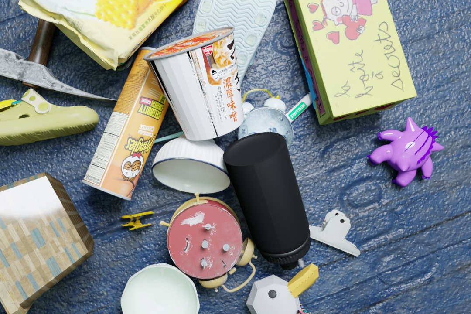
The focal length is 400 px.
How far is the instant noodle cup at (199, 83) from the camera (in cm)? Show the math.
Edges: (187, 37), (215, 138)
Actual size across the view ~ 14.1 cm
Size in the image = sqrt((215 - 187)**2 + (138 - 37)**2) = 105 px
Depth = focal length * actual size / size in the image = 400 * 14.1 / 105 = 53.7 cm
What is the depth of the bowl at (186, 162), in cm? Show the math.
Edges: (152, 170), (226, 170)
Actual size across the view ~ 11.1 cm
Size in the image = 226 - 152 = 74 px
Depth = focal length * actual size / size in the image = 400 * 11.1 / 74 = 60.0 cm
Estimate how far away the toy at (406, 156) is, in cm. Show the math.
Edges: (426, 126), (399, 185)
Actual size across the view ~ 9.9 cm
Size in the image = sqrt((426 - 399)**2 + (185 - 126)**2) = 65 px
Depth = focal length * actual size / size in the image = 400 * 9.9 / 65 = 60.9 cm
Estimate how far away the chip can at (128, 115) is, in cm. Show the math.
Edges: (154, 48), (95, 187)
Actual size across the view ~ 22.5 cm
Size in the image = sqrt((154 - 95)**2 + (187 - 48)**2) = 151 px
Depth = focal length * actual size / size in the image = 400 * 22.5 / 151 = 59.6 cm
